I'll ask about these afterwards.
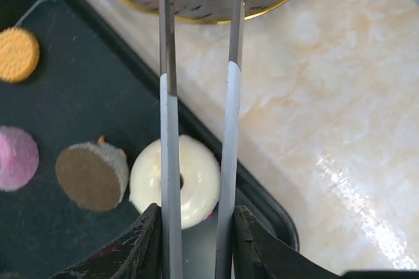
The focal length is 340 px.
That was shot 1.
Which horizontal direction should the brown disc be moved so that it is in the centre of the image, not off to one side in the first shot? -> Right.
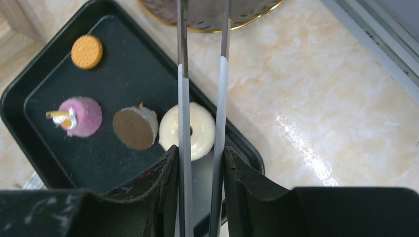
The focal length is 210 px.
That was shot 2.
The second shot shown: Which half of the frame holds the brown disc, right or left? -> Left.
